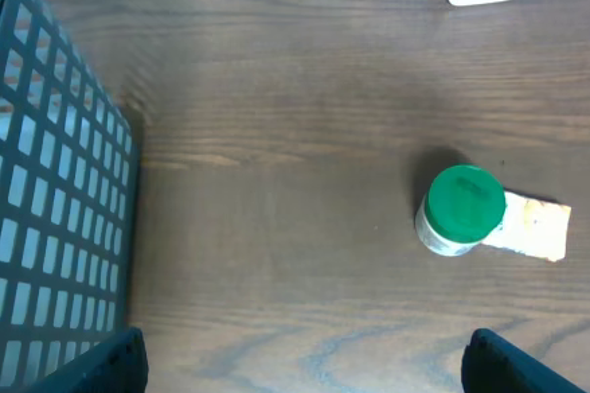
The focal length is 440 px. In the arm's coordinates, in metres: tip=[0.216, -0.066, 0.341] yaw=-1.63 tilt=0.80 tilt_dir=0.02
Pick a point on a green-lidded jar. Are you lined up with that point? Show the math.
Green-lidded jar: at (461, 213)
Where the gripper would land if lowered vertically: (328, 355)
Gap right in the picture ≈ 0.116 m
Gap up in the picture ≈ 0.113 m
Picture right, in the arm's axes = (cos(yaw), sin(yaw)) = (cos(-1.63), sin(-1.63)) = (-0.059, -0.998)
Picture up, in the arm's axes = (-sin(yaw), cos(yaw)) = (0.998, -0.059)
Move = gap right × picture right + gap up × picture up = 0.116 × (-0.059, -0.998) + 0.113 × (0.998, -0.059) = (0.106, -0.122) m
Target = tip + move = (0.216, -0.066) + (0.106, -0.122) = (0.322, -0.188) m
Length of the move = √(0.106² + (-0.122)²) = 0.162 m
Lined up (within 0.02 m)? 0.162 ≥ 0.02, so no
